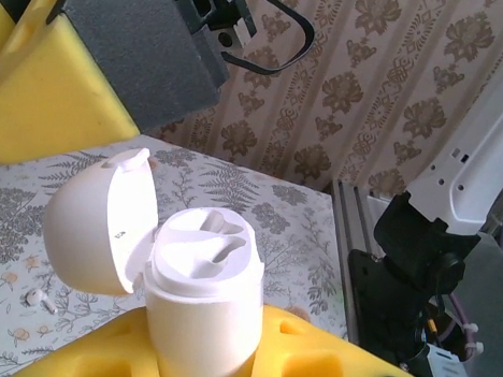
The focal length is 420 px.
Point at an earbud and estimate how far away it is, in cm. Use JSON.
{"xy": [37, 296], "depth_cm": 39.3}
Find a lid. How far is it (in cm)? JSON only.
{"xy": [101, 216], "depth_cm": 6.3}
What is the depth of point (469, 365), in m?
0.46
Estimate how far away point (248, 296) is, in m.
0.07
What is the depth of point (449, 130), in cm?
68.6
